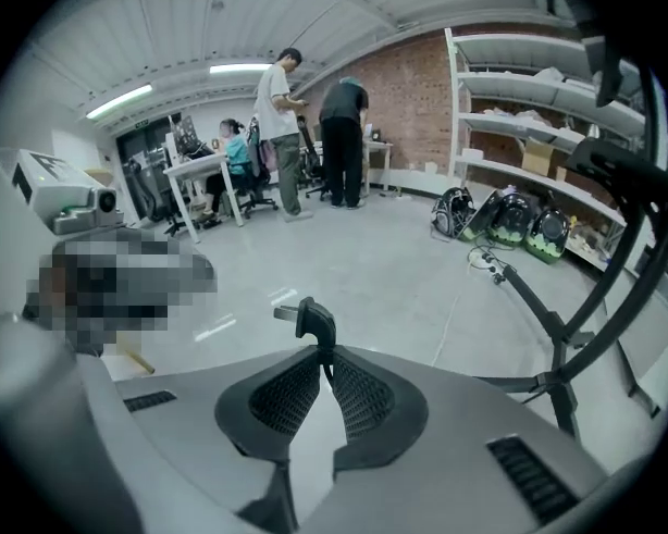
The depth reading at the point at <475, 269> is 76.1 centimetres.
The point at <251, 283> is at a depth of 81.0 centimetres.
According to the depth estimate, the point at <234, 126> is 134.1 centimetres from the camera.
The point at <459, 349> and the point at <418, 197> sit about 222.4 centimetres from each other.
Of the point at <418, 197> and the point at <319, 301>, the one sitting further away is the point at <418, 197>.
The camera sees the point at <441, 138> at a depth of 158.3 centimetres.
